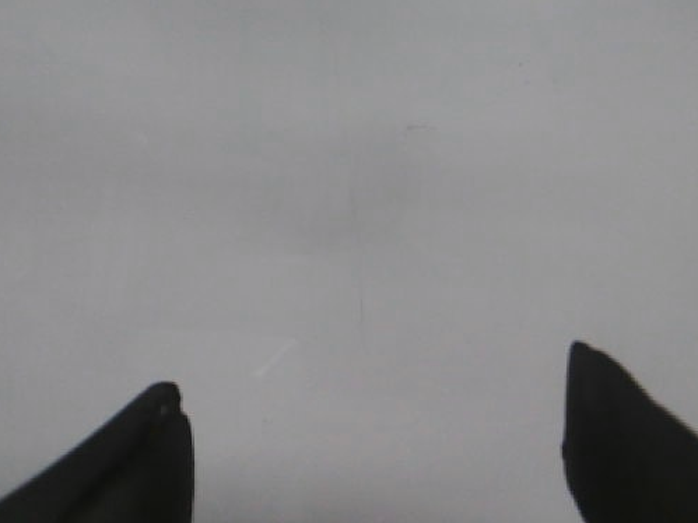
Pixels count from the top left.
<question>How far into the scene is pixel (620, 354), counting from the camera (millimetres)?</question>
<answer>about 355 millimetres</answer>
<question>Could you estimate how much farther pixel (109, 127) is from the camera than pixel (666, 477) (millimetres)?</question>
<answer>about 242 millimetres</answer>
<question>At what distance from the camera does pixel (413, 162) appear (millimetres)?</question>
<answer>about 321 millimetres</answer>
<question>Let me know the depth of pixel (87, 515). I need it in millimetres.</question>
<answer>about 80 millimetres</answer>
<question>Please tell me the depth of pixel (624, 104) as seen from the camera. I need it in millimetres.</question>
<answer>about 304 millimetres</answer>
